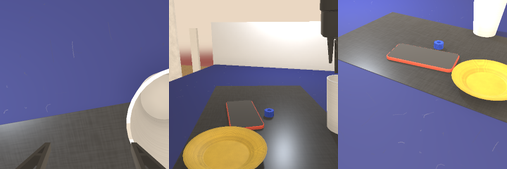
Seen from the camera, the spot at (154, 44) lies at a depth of 0.266 m.
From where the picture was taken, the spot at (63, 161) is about 0.313 m away.
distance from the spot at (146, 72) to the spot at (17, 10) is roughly 0.194 m
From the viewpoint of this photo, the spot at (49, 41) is 0.294 m away.
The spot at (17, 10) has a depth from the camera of 0.298 m.
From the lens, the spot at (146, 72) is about 0.273 m away.
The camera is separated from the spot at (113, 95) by 0.286 m.
